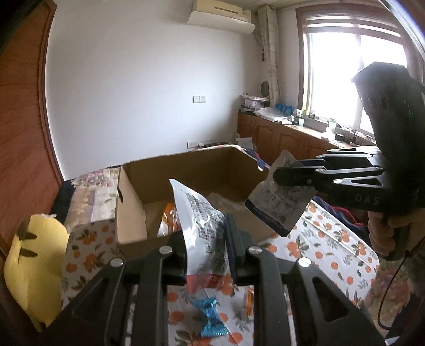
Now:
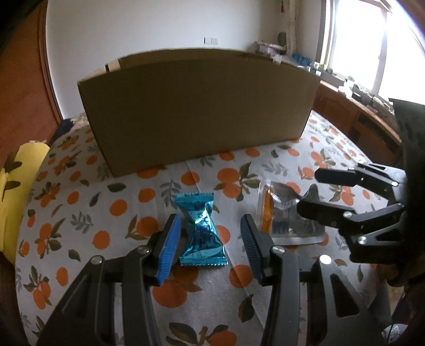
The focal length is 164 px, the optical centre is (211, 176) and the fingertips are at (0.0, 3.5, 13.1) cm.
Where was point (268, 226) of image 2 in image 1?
[250, 311]
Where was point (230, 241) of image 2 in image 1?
[227, 320]
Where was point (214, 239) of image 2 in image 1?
[219, 321]
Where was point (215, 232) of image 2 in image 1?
[219, 318]
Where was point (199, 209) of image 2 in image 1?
[208, 307]
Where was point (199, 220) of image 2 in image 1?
[209, 314]
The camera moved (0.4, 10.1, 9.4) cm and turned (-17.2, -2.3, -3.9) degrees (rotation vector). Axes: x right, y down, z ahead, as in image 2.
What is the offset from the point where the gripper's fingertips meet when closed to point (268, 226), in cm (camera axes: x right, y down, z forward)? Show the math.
In image 1: (250, 311)
Lens distortion: too large to triangulate
Depth by eye ~ 13.9 cm
Right of the camera ~ 5.2 cm
Down from the camera ~ 4.6 cm
From the fingertips = (right, down, depth) - fingertips = (5.2, 4.6, 13.9) - (0.0, 3.5, 13.1) = (5.2, 1.1, 0.8) cm
Would the fingertips close on that exact spot? no
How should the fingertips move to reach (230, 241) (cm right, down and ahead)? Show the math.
In image 1: (227, 320)
Lens distortion: too large to triangulate
Depth by eye ~ 13.6 cm
Right of the camera ~ 1.7 cm
Down from the camera ~ 5.7 cm
From the fingertips = (right, down, depth) - fingertips = (1.7, 5.7, 13.6) - (0.0, 3.5, 13.1) = (1.7, 2.2, 0.5) cm
Would the fingertips close on that exact spot? no
